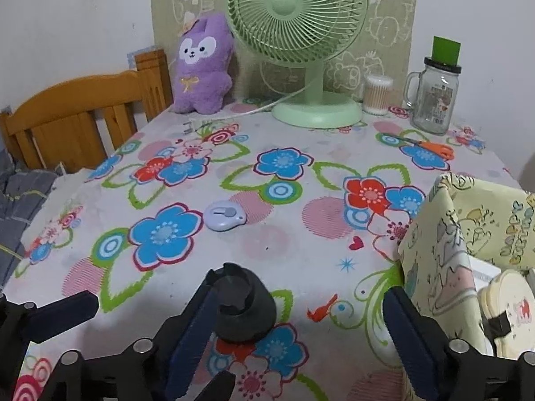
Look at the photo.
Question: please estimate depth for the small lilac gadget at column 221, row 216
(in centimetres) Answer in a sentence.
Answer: The small lilac gadget at column 221, row 216 has a depth from the camera of 27 centimeters.

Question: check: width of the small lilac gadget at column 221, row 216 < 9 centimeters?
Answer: Yes.

